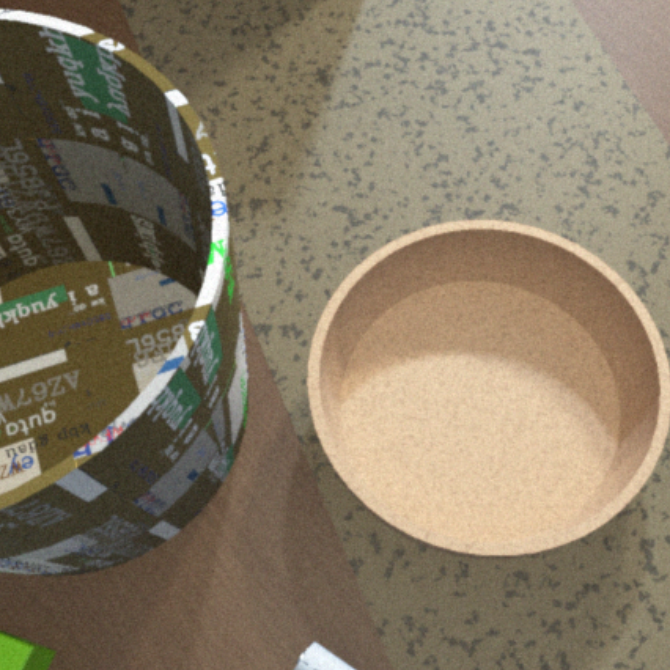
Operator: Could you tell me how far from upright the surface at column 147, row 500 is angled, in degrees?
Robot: 6 deg
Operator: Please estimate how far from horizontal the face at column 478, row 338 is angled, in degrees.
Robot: 0 deg
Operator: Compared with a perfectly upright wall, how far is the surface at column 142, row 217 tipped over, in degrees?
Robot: 6 deg
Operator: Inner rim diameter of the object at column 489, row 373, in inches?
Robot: 5 inches
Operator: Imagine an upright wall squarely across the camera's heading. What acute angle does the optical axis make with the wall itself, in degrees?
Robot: 26 deg
